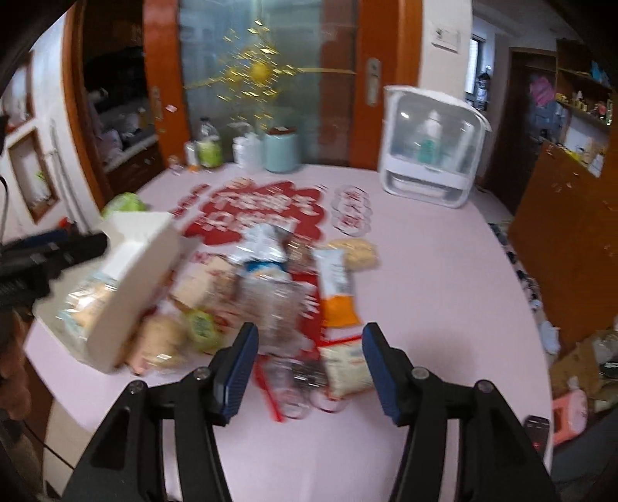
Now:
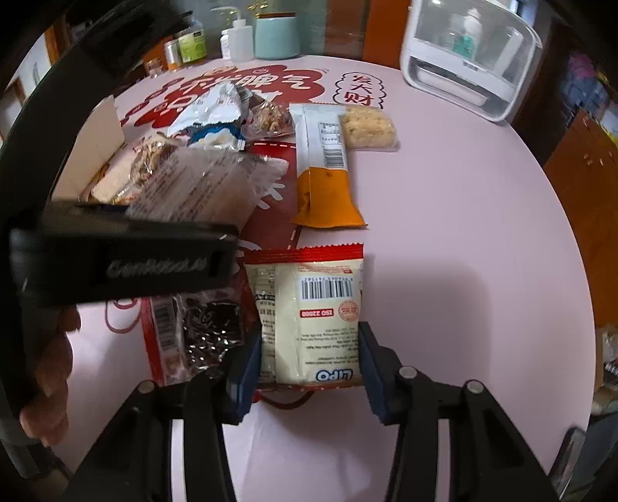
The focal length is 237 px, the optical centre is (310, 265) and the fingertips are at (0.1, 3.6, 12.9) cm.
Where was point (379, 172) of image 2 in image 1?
[368, 286]
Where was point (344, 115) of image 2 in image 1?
[345, 252]
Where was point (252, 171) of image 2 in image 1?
[299, 298]
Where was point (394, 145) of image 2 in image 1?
[378, 264]
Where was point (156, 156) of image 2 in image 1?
[231, 282]
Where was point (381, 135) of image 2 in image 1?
[369, 261]
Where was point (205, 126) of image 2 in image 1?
[260, 261]
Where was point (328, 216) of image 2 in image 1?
[341, 320]
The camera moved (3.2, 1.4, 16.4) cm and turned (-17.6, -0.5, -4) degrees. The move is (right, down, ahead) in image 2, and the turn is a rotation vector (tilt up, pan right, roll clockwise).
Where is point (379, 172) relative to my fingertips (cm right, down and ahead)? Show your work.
Match in image 1: (368, 286)
Lens distortion: too large to triangulate
Depth ~ 20.5 cm
Right of the camera ~ 6.6 cm
Down from the camera ~ -8.9 cm
Offset = (right, down, depth) - fingertips = (6.6, -8.9, 20.5) - (0.1, 3.6, 12.9) = (6.5, -12.5, 7.6) cm
Between the fingers? no
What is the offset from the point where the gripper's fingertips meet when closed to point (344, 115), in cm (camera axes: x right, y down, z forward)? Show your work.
Match in image 1: (345, 252)
Lens distortion: too large to triangulate
Depth ~ 18.9 cm
Right of the camera ~ 3.3 cm
Down from the camera ~ -14.2 cm
Offset = (right, down, depth) - fingertips = (3.3, -14.2, 18.9) - (0.1, 3.6, 12.9) = (3.2, -17.8, 6.0) cm
Between the fingers? no
